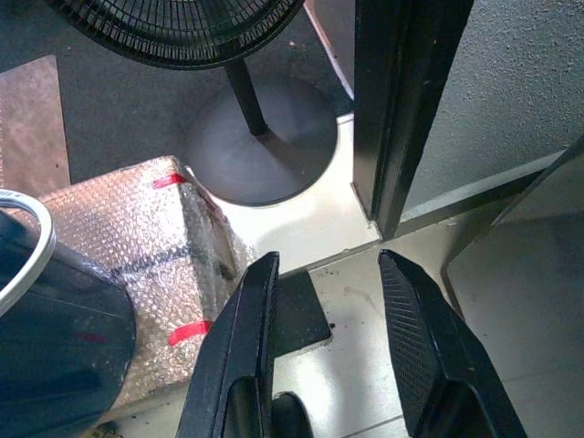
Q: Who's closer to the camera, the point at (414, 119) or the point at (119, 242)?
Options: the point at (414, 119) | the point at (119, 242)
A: the point at (414, 119)
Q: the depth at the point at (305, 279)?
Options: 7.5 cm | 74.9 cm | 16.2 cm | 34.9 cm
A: 74.9 cm
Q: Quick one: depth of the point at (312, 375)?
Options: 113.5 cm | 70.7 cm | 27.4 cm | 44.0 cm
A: 70.7 cm
